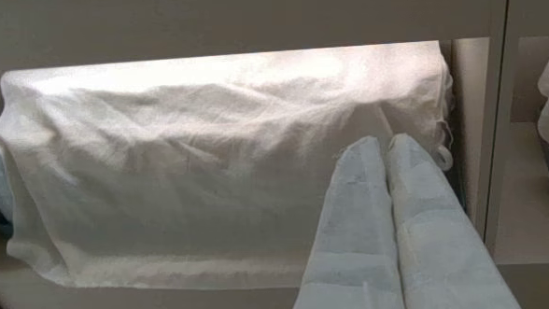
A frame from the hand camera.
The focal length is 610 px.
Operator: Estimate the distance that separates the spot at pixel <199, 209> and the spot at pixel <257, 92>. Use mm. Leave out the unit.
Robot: 206
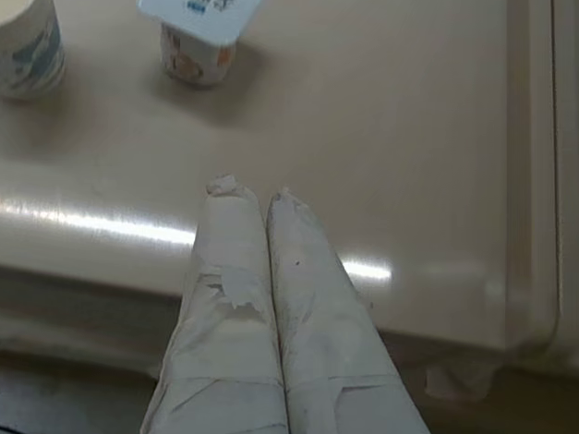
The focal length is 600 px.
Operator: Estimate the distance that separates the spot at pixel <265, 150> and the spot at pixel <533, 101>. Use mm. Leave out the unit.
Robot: 169
